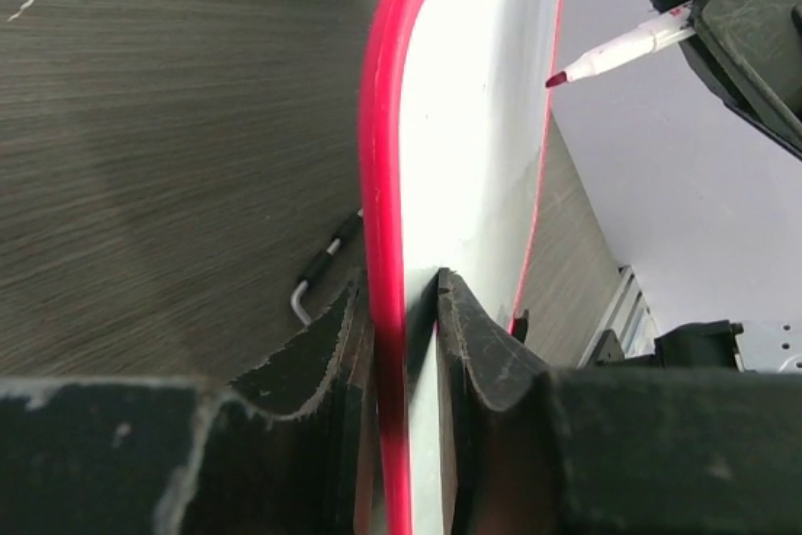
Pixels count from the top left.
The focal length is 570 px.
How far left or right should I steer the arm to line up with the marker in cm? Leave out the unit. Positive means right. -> 8.1
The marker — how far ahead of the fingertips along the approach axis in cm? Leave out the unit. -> 7.2
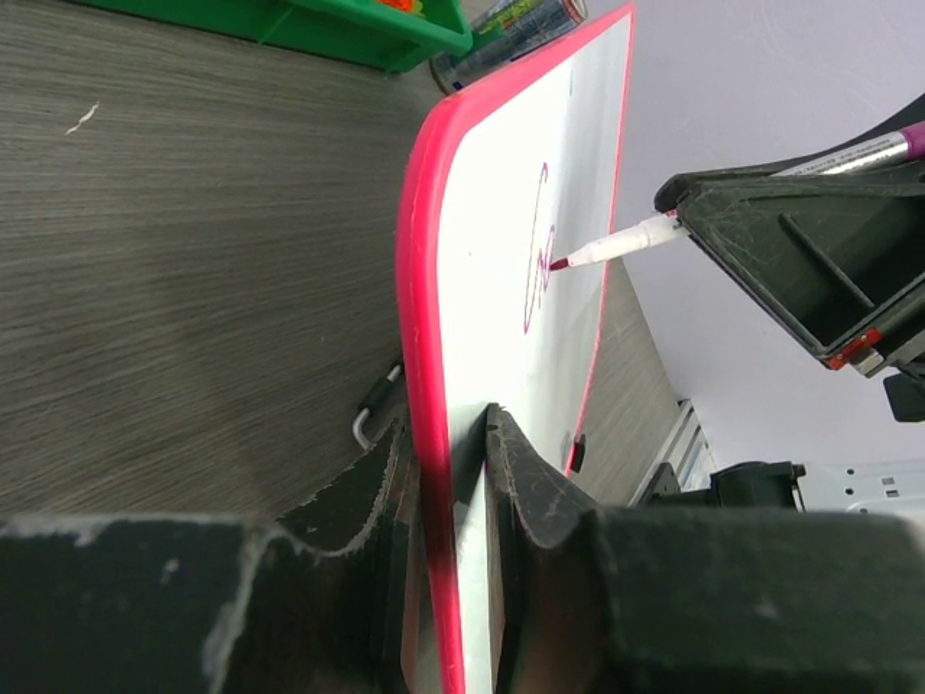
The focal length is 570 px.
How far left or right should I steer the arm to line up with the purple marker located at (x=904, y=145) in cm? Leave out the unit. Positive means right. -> 15.9
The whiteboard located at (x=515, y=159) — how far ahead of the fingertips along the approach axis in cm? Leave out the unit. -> 3.9
